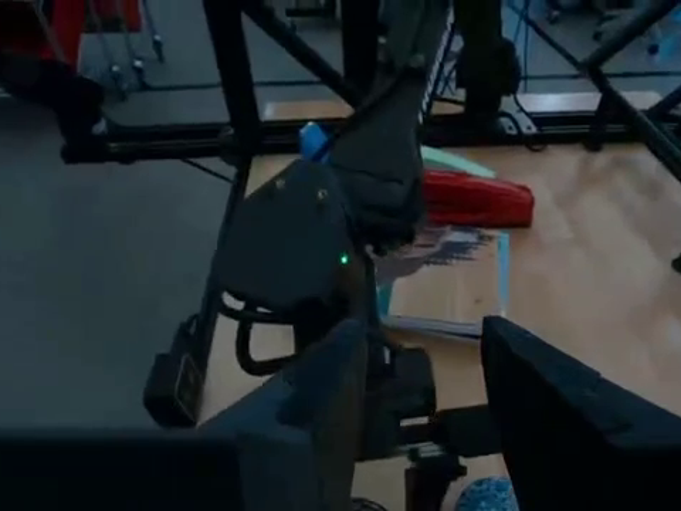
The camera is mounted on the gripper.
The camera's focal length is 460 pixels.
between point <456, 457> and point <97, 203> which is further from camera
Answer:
Point <97, 203>
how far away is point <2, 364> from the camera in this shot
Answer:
About 136.5 cm
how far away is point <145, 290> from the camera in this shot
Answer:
About 154.4 cm
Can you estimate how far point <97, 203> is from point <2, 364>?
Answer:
About 75.4 cm
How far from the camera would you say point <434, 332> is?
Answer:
About 44.1 cm
